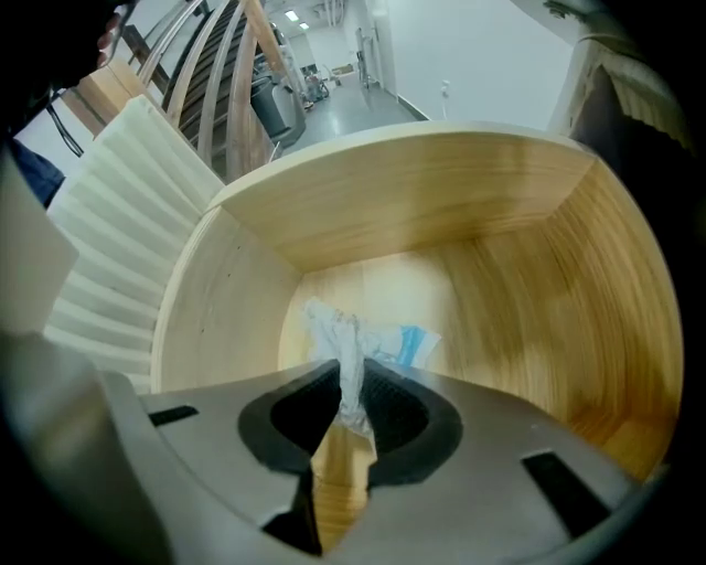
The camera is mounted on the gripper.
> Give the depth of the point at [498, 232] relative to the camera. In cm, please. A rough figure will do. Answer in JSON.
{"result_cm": 13}
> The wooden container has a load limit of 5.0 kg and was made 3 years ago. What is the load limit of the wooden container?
5.0 kg
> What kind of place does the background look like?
It looks like an indoor room or corridor with white walls and a grey floor.
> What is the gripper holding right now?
A crumpled, whitish piece of thin material
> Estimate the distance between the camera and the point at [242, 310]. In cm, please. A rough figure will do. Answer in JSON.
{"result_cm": 10}
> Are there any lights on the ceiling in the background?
Yes, there are bright lights on the ceiling.
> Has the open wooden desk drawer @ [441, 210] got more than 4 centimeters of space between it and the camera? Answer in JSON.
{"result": true}
